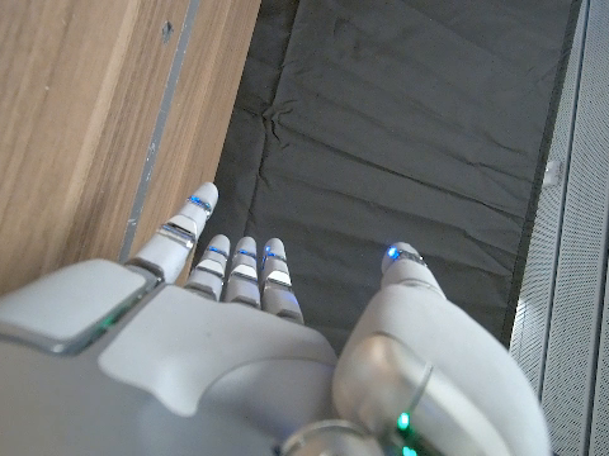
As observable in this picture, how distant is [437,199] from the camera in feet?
2.432

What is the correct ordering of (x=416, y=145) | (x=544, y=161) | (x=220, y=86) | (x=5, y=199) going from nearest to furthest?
(x=5, y=199) < (x=220, y=86) < (x=416, y=145) < (x=544, y=161)

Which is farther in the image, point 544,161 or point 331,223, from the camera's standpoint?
point 544,161

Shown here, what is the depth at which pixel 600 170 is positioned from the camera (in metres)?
1.317

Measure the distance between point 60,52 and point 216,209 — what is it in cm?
45.1

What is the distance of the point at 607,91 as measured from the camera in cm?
135.1

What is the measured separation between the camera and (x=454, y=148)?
30.02 inches

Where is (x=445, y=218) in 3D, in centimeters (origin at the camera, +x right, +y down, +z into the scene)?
(36.9, -2.2, 74.5)

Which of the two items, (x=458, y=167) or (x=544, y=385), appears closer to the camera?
(x=458, y=167)

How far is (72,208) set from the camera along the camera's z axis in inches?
6.42

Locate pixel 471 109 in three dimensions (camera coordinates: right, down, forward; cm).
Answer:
(44.9, -29.5, 77.8)

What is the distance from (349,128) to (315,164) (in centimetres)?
12.3

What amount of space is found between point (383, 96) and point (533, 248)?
4.515 ft

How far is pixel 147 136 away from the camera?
0.757 ft

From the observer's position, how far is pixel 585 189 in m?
1.358

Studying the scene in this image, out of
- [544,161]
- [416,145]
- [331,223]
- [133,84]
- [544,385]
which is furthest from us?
[544,385]

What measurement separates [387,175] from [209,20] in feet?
1.677

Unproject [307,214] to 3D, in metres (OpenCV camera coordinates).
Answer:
(0.006, -0.028, 0.642)

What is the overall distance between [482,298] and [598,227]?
0.983 m

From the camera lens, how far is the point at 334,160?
2.191 feet

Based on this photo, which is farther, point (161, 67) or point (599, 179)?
point (599, 179)

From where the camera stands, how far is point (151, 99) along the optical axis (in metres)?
0.223

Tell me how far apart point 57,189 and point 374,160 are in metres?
0.644
